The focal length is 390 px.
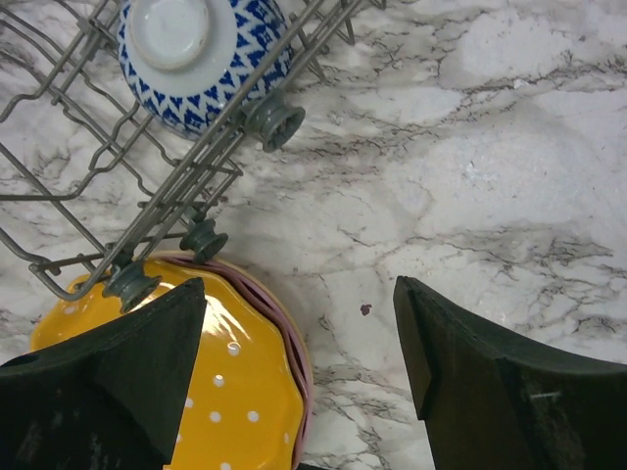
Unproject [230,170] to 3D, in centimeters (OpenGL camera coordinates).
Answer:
(-6.4, 5.0, -28.7)

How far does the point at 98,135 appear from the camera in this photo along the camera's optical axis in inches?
12.05

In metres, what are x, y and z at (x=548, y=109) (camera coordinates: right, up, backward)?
(0.154, 0.085, -0.252)

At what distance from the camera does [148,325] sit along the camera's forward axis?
0.101m

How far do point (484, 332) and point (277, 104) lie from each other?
6.50 inches

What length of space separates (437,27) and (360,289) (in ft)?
0.621

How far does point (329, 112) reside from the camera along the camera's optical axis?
275 millimetres

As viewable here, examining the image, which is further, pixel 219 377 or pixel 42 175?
pixel 42 175

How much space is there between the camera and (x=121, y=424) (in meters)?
0.087

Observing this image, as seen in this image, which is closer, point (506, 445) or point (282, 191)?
point (506, 445)

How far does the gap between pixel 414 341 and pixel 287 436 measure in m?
0.164

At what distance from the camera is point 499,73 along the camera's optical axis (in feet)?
0.833

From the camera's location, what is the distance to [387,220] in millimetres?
278

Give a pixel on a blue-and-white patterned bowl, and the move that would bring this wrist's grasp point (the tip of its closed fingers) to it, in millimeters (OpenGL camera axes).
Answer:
(201, 54), offset (-56, 118, -56)

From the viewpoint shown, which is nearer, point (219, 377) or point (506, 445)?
point (506, 445)

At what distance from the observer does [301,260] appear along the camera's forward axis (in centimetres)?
29.2

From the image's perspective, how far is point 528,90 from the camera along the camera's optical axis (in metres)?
0.252

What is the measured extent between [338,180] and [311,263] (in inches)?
2.58

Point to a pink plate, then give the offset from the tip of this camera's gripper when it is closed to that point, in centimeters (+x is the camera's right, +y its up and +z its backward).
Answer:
(281,306), offset (-1.8, -2.8, -11.4)
